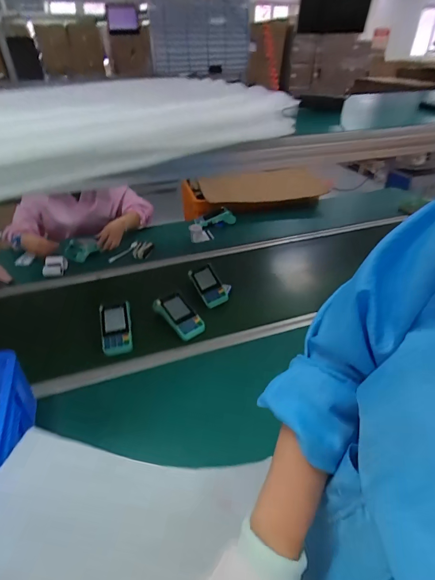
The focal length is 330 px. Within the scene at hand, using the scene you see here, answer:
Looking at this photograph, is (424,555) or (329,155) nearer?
(424,555)

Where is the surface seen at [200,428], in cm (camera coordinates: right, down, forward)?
(-4.0, 31.7, 75.2)

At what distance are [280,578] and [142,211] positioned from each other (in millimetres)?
1334

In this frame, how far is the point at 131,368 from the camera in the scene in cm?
81.0

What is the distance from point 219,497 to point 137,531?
0.12 meters

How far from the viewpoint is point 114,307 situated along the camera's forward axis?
0.92 meters

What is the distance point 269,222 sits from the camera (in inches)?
59.83

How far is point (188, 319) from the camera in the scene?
2.965ft

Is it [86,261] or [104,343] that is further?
[86,261]

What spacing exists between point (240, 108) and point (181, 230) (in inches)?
29.44

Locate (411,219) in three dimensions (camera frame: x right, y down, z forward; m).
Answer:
(0.164, -0.059, 0.278)

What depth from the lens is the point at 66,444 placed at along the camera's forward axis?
19.62 inches

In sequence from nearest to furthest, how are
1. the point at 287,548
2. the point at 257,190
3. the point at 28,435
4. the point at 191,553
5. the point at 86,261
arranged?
the point at 287,548, the point at 191,553, the point at 28,435, the point at 86,261, the point at 257,190

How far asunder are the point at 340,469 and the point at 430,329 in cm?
18.1

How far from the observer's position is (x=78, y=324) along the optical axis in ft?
3.01

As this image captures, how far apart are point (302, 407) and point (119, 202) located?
1.25 metres

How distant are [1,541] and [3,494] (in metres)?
0.05

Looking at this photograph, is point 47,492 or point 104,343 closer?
point 47,492

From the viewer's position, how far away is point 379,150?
0.74 m

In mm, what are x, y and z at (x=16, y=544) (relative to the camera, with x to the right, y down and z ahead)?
(-250, 316, 409)

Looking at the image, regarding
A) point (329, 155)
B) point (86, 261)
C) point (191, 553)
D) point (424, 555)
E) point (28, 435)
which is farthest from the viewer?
point (86, 261)

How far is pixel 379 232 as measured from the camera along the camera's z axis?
4.956 ft

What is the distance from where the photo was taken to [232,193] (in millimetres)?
1490
